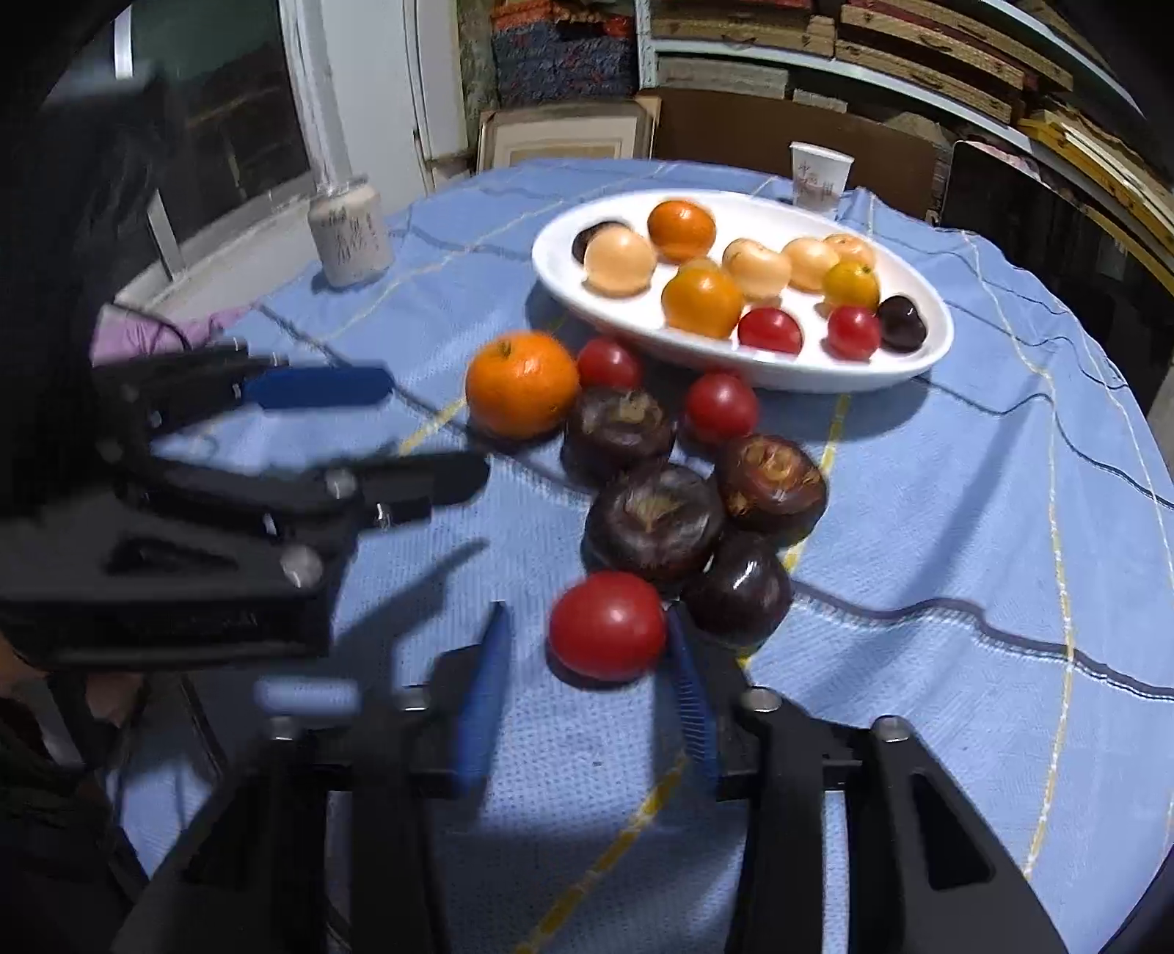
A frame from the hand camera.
- Which way should a wrist camera swing, right or left, to re-center its view from the red cherry tomato seen at (605, 630) to the paper cup?
- Right
- If a sensor reports each object's distance from the lens in meters, which reading would be lower, the red cherry tomato seen at (605, 630) or the small red tomato seen at (772, 329)?
- The red cherry tomato
- If a robot cleared objects in order of distance from the camera, nearest first, would the small red tomato seen at (772, 329) be cleared before the paper cup?
- Yes
- If the camera faces along -z, as in OpenGL, which would have the smaller z coordinate, the paper cup or the red cherry tomato seen at (605, 630)?
- The paper cup
- Counting sideways only, which of the paper cup or the red cherry tomato seen at (605, 630) sits farther from the right side of the frame?
- The red cherry tomato
